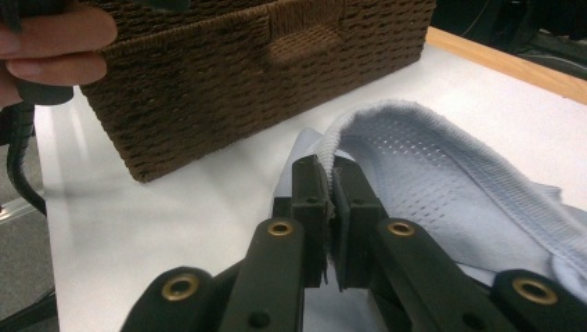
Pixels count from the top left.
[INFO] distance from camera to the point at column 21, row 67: 14.7cm
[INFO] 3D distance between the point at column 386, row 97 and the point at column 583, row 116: 19.4cm
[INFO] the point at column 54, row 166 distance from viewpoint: 30.0cm
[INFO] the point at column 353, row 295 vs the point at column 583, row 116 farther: The point at column 583, row 116
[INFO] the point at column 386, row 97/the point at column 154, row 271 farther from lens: The point at column 386, row 97
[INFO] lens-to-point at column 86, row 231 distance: 24.3cm
